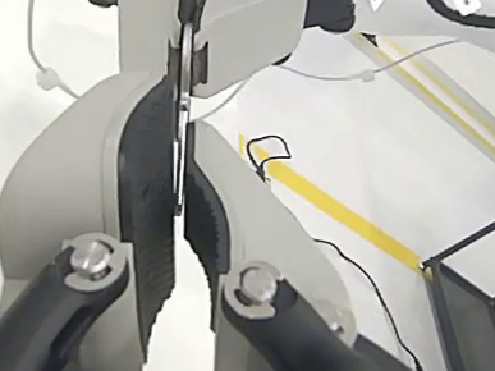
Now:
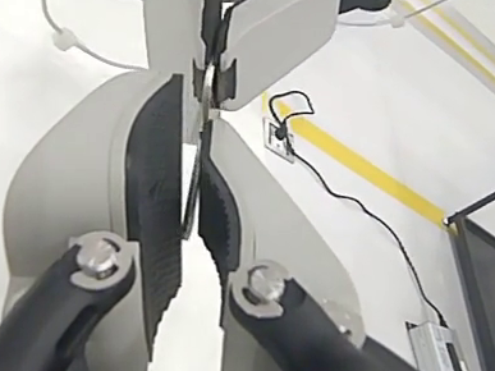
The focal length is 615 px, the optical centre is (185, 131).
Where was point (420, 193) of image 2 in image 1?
[395, 238]
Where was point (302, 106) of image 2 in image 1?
[279, 150]
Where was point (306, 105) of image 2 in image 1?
[283, 149]
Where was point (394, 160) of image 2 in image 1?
[370, 204]
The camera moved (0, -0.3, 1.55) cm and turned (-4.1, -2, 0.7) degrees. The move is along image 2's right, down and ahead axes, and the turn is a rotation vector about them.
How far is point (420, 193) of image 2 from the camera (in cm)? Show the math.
In image 1: (395, 238)
Lens distortion: small
Corrected for the turn = (395, 238) rotated by (4.1, 2, -0.7) degrees = (418, 191)
Disparity in x = 418 − 420 = -2 px, too small to triangulate
Depth by eye ≈ 226.4 cm
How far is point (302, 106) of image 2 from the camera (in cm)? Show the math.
In image 1: (279, 150)
Lens distortion: small
Corrected for the turn = (279, 150) rotated by (4.1, 2, -0.7) degrees = (301, 105)
Disparity in x = 301 − 302 = -1 px, too small to triangulate
Depth by eye ≈ 207.0 cm
